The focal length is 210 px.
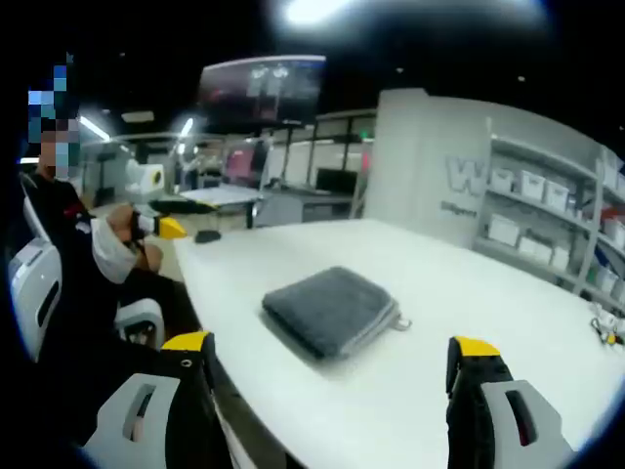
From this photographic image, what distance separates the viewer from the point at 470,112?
1886 millimetres

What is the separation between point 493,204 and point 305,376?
2.844 meters

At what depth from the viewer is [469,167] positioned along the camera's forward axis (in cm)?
210.5

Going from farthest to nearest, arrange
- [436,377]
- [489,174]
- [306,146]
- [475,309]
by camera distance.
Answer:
[306,146]
[489,174]
[475,309]
[436,377]

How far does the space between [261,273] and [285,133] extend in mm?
5408

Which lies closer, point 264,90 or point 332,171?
point 264,90

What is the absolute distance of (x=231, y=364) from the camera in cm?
21.4

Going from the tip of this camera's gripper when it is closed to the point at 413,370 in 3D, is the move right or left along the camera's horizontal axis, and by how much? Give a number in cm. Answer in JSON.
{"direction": "right", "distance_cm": 11.5}

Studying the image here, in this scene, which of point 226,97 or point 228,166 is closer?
point 226,97

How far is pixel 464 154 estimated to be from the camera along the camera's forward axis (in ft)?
6.923

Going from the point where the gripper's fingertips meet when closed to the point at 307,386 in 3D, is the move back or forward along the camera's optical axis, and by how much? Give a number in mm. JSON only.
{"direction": "forward", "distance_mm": 79}

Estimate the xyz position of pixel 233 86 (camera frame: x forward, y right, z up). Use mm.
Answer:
(639, -401, 685)

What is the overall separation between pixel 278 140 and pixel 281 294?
572.3cm

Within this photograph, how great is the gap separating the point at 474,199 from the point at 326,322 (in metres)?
2.763

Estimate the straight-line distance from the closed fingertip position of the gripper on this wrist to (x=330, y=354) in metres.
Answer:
0.130

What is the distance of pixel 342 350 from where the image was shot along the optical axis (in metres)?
0.229

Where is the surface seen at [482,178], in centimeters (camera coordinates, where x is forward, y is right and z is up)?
(200.4, 201.9, 84.4)

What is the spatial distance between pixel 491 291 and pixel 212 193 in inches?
43.49

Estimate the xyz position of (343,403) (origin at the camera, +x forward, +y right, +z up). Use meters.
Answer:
(0.187, 0.020, -0.184)

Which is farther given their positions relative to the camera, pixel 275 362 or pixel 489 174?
pixel 489 174

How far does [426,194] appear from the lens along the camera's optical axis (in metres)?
2.579

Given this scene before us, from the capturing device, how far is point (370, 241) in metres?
0.858

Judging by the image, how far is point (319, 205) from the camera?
262.9 cm

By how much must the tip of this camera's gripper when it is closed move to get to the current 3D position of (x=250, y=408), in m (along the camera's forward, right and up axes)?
(0.035, -0.095, -0.127)

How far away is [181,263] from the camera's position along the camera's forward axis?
43.3cm

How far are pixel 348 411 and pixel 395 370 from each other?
3.84 inches

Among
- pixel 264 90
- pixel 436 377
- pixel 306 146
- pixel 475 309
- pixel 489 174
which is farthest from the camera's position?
pixel 306 146
